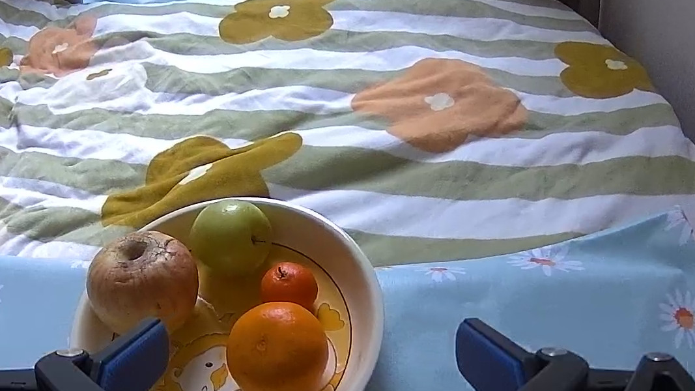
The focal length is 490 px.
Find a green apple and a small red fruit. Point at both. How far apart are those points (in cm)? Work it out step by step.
Green apple: at (231, 236), depth ≈ 32.0 cm
Small red fruit: at (286, 283), depth ≈ 30.4 cm
Difference across the image ≈ 4.7 cm
Depth difference = 32.0 - 30.4 = 1.6 cm
Total distance = √(difference across the image² + depth difference²) = √(4.7² + 1.6²) = 5.0 cm
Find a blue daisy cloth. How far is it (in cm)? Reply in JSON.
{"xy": [615, 295], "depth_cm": 30.5}
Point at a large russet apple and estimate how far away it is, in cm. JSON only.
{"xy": [144, 274], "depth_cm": 27.7}
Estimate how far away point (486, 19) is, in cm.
99.2
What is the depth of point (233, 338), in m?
0.267
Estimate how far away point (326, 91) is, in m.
0.851
